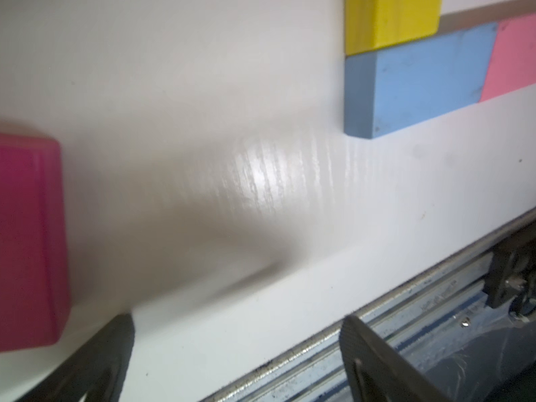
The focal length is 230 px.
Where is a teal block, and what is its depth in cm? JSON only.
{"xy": [410, 82], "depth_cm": 8.2}
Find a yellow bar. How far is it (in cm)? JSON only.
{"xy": [382, 21], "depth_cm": 7.2}
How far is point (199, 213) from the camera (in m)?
0.09
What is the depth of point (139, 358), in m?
0.10
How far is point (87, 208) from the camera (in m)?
0.07
